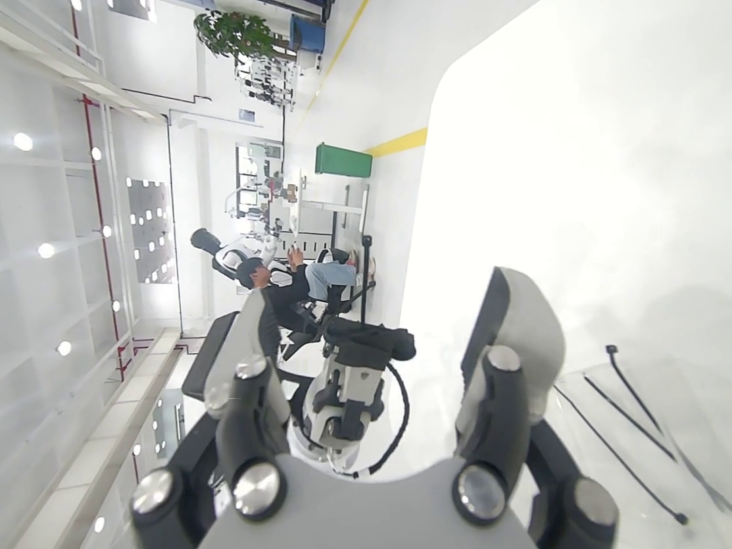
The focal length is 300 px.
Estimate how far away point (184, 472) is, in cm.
7.0
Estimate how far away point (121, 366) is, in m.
5.503
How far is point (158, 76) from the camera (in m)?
5.104
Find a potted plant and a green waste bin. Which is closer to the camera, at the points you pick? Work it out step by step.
Potted plant: pixel (233, 35), depth ≈ 409.8 cm
Green waste bin: pixel (330, 160), depth ≈ 244.9 cm
Depths: 244.9 < 409.8
Answer: green waste bin
